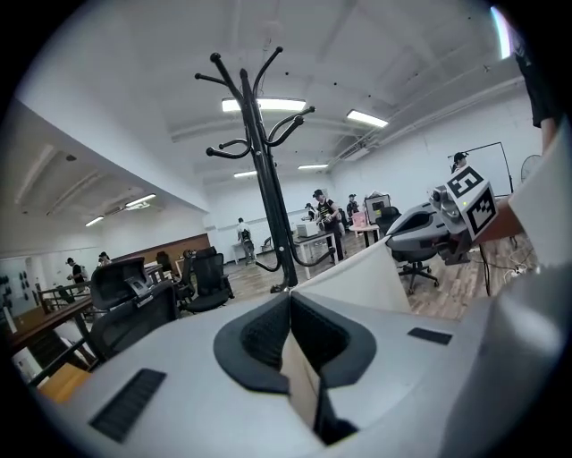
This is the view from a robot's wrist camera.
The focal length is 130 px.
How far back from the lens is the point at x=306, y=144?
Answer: 12.6 ft
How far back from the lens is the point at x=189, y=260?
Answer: 6.4 ft
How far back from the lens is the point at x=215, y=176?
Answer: 13.8 ft
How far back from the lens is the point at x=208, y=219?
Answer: 15.0 ft
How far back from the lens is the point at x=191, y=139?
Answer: 7.1 ft
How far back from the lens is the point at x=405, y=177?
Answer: 9.7 ft
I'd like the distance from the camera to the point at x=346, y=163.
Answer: 16.1 ft
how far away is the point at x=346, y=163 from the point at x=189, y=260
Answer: 19.6 ft
